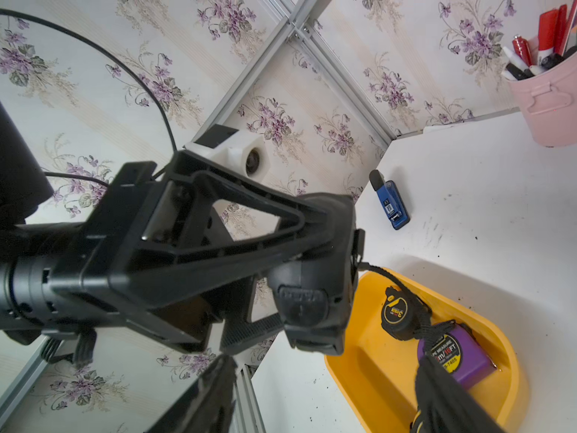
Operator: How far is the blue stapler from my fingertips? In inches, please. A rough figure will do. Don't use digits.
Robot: Seventeen inches
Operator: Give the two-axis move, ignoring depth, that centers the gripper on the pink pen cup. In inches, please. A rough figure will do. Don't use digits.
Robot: Twelve inches to the right / three inches up
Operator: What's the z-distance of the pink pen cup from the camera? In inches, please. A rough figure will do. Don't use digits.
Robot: Twelve inches
